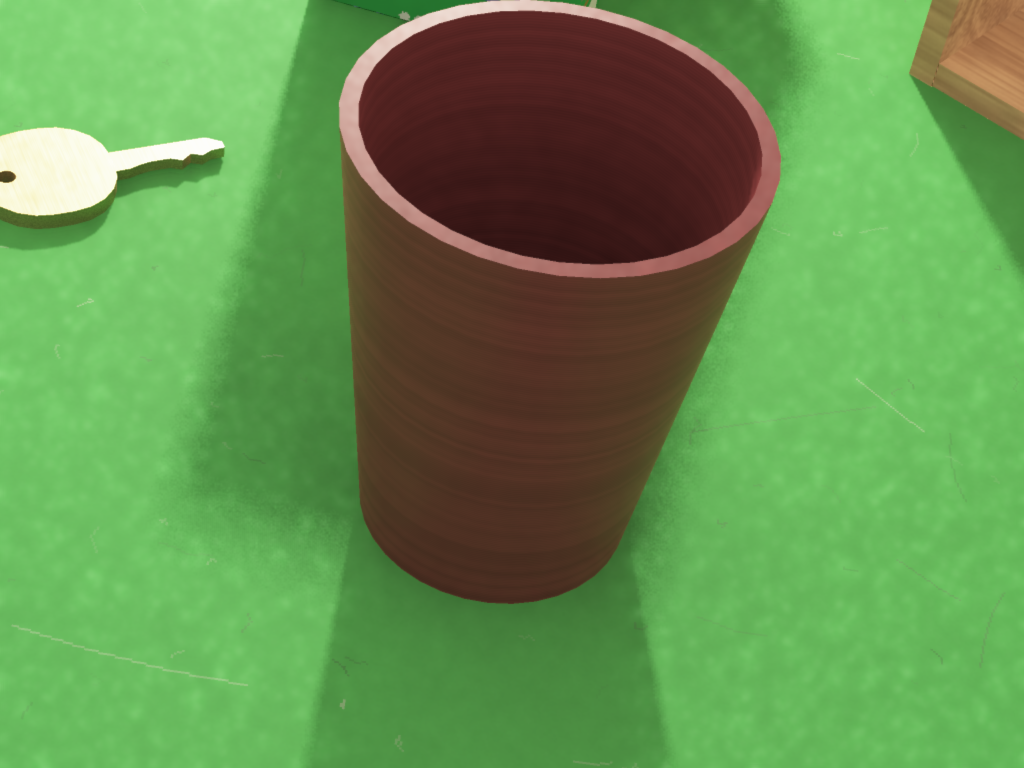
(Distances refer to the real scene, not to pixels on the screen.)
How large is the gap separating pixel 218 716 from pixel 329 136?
15.8 cm

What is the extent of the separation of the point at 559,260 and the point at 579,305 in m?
0.072

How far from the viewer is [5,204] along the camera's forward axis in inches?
17.40

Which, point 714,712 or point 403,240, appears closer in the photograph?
point 403,240

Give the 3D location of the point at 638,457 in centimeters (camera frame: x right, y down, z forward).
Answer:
(2.1, 1.2, 36.9)

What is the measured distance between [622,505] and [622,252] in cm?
4.6

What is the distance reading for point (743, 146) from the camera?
1.174 ft

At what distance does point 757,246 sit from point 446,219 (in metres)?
0.103

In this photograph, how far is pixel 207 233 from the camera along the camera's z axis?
1.474 ft

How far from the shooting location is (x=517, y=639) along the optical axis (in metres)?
0.384

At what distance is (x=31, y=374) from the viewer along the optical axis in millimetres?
414

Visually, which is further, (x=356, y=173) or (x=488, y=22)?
(x=488, y=22)

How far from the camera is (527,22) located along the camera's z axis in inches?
14.59

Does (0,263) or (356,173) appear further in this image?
(0,263)

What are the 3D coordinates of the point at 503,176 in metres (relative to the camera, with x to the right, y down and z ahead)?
(-0.002, -0.037, 0.388)

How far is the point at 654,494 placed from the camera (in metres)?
0.413

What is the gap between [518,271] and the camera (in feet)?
1.056
